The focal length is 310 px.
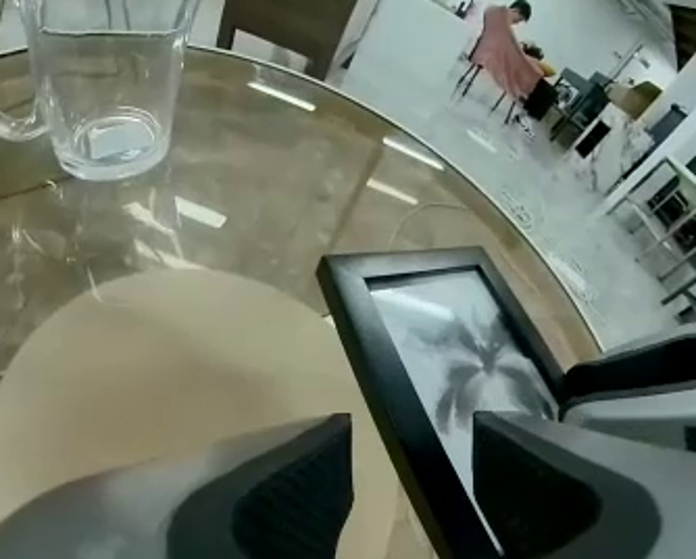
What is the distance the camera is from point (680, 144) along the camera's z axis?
1.71 metres

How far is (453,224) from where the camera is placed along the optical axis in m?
0.28

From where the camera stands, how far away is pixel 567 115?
9.663ft

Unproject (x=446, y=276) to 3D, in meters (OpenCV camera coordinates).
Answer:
(0.054, -0.001, 0.165)

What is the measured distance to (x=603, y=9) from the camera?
2.82 m

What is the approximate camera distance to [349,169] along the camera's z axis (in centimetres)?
29.6

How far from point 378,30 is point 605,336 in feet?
8.54

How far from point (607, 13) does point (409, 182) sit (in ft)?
19.75

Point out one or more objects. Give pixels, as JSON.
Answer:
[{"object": "glass pitcher", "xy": [96, 65]}]

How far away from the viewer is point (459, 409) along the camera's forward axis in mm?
120

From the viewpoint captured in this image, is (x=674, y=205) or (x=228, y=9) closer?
(x=228, y=9)

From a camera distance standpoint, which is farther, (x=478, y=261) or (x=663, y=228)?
(x=663, y=228)

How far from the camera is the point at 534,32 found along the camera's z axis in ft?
11.55

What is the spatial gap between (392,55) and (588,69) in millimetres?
4084

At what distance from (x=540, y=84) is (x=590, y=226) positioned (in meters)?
1.55

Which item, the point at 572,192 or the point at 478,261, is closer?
the point at 478,261

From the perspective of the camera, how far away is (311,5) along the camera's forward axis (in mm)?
864

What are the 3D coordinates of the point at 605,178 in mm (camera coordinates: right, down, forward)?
(2530, -1014, 2402)
